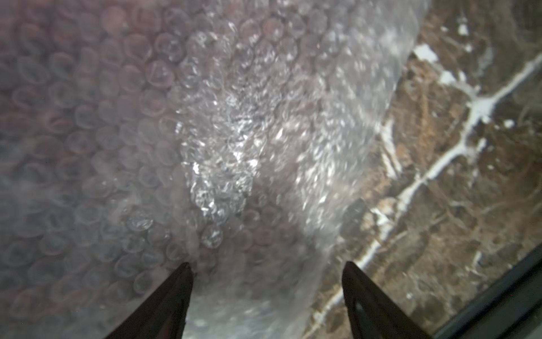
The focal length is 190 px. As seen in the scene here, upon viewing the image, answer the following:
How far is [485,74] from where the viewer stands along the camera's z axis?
11.4 centimetres

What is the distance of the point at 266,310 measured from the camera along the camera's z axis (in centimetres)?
10.7

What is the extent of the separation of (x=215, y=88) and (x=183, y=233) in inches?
2.66

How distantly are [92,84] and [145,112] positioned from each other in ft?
0.075

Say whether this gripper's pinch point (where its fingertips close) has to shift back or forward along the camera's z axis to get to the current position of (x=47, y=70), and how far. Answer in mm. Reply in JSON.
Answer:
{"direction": "back", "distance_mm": 18}

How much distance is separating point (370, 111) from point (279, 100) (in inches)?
2.04

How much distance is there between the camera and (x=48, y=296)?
8.7 centimetres

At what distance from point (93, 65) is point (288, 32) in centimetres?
8.7

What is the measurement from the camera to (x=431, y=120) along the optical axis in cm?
11.2

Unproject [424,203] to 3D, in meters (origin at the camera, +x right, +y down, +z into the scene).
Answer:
(0.099, 0.023, 0.118)

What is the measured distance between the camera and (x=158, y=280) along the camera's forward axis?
95mm

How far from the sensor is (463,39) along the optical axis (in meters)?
0.109

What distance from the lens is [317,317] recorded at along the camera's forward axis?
0.113m

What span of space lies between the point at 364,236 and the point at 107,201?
0.136m

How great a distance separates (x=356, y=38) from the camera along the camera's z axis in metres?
0.098

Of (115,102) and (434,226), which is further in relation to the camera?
(434,226)

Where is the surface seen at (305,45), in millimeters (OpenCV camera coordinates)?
(19, -55, 93)

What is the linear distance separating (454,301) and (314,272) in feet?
0.356

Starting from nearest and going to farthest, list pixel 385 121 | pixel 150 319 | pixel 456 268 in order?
1. pixel 150 319
2. pixel 385 121
3. pixel 456 268

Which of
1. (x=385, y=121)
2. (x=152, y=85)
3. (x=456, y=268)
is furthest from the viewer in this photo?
(x=456, y=268)

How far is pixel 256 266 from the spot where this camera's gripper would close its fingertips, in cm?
1.0

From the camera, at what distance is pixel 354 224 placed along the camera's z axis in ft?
0.364

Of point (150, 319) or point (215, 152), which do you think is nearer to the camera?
point (150, 319)

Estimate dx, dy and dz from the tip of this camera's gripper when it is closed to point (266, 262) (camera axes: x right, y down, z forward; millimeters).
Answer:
(0, 0, 9)

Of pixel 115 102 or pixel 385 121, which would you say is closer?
pixel 115 102

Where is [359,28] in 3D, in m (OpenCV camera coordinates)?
(0.048, -0.066, 0.097)

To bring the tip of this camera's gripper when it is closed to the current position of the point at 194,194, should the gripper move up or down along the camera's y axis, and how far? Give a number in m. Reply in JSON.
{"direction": "up", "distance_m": 0.037}
